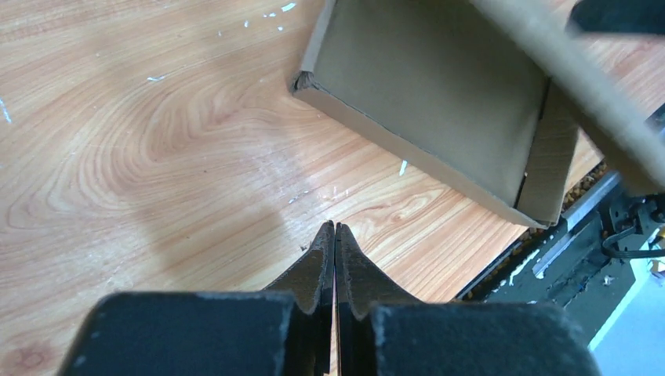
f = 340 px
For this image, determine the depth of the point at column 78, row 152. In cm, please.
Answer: 14.0 centimeters
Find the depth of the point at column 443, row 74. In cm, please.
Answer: 23.1 centimeters
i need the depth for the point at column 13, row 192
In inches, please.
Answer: 5.2 inches
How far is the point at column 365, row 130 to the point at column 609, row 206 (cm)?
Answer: 27.9 centimeters
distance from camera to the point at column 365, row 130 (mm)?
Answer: 195 millimeters
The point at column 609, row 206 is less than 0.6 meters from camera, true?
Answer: Yes
